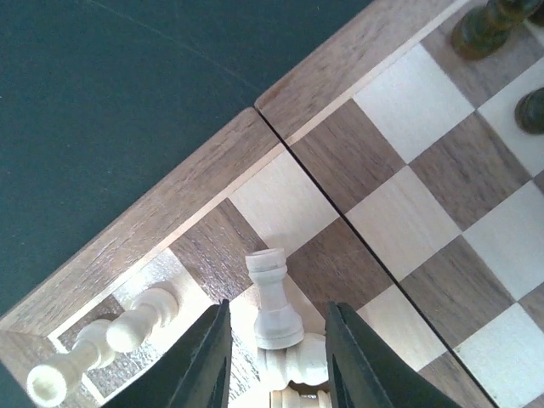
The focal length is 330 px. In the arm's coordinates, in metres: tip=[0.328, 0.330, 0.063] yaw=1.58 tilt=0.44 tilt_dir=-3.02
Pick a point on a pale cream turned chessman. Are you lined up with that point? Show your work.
Pale cream turned chessman: at (154, 308)
Where the gripper would land: (280, 303)
Error right in the picture ≈ -0.044 m
Error up in the picture ≈ -0.003 m
Picture right, in the arm's axes = (cos(yaw), sin(yaw)) = (cos(1.58), sin(1.58)) = (-0.009, 1.000)
Picture up, in the arm's axes = (-sin(yaw), cos(yaw)) = (-1.000, -0.009)
Move = error right × picture right + error up × picture up = -0.044 × (-0.009, 1.000) + (-0.003) × (-1.000, -0.009) = (0.003, -0.044) m
New position = tip + move = (0.328, 0.330) + (0.003, -0.044) = (0.331, 0.286) m
Distance to move = √(0.003² + (-0.044)²) = 0.044 m
Lined up (within 0.02 m)? 0.044 ≥ 0.02, so no
